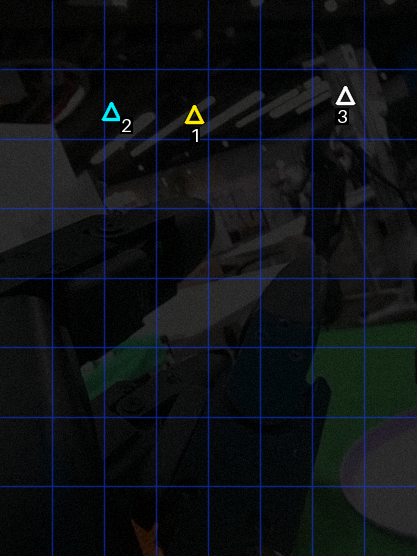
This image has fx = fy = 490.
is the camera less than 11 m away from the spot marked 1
Yes
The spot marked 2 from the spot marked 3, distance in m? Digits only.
3.23
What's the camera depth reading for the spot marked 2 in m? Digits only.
5.21
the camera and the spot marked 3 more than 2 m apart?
Yes
